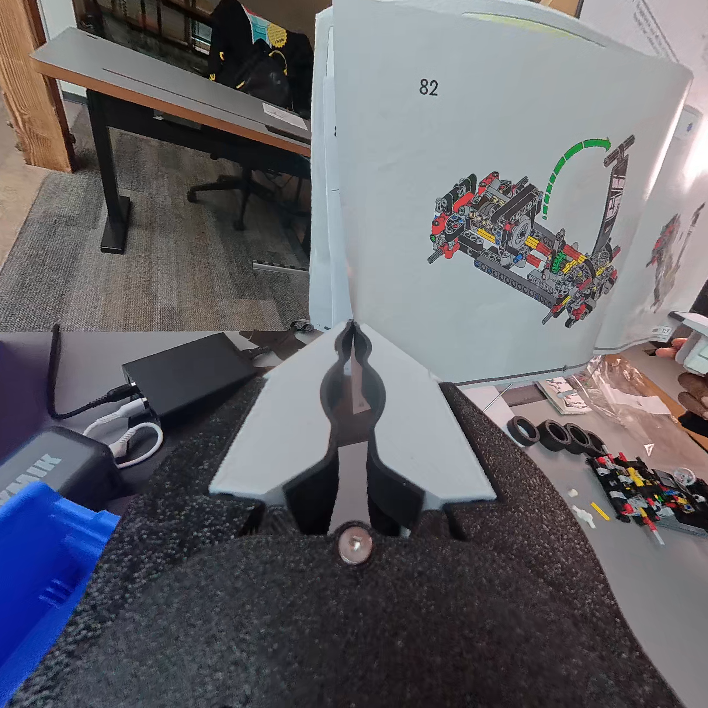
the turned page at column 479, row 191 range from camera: 13.4 centimeters
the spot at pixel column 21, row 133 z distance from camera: 148.6 centimeters
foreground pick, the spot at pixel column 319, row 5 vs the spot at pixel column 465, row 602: The spot at pixel column 465, row 602
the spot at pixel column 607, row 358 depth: 61.4 centimeters
